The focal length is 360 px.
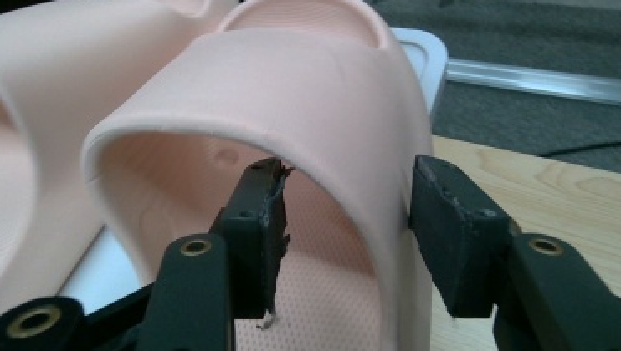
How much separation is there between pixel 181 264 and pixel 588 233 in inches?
12.81

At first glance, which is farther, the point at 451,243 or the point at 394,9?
the point at 394,9

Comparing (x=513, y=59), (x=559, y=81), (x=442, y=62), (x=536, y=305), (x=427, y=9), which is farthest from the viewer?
(x=427, y=9)

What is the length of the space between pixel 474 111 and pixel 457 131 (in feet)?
0.32

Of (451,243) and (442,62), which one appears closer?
(451,243)

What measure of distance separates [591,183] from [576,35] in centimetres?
125.0

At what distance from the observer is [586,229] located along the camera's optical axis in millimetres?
281

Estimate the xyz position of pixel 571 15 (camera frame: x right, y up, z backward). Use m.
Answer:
(0.941, 0.576, -1.266)

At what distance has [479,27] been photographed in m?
1.34

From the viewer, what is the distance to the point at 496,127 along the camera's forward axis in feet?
3.71

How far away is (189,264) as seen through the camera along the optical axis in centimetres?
6.3

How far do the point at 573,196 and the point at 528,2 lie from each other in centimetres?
139.2

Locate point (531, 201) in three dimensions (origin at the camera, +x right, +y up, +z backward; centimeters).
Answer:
(18.7, -2.2, -30.3)

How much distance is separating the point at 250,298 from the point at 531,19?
5.253 ft

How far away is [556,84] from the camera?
1.15 metres

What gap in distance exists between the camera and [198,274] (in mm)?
61

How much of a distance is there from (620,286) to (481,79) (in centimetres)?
111.7

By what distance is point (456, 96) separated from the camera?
4.019ft

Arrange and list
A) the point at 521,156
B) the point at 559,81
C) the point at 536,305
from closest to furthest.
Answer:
the point at 536,305 < the point at 521,156 < the point at 559,81

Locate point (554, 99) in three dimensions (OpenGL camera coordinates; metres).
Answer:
(0.778, 0.243, -1.127)

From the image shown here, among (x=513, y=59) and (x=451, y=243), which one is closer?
(x=451, y=243)

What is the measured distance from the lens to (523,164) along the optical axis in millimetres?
321

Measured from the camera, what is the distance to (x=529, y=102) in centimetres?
114.4
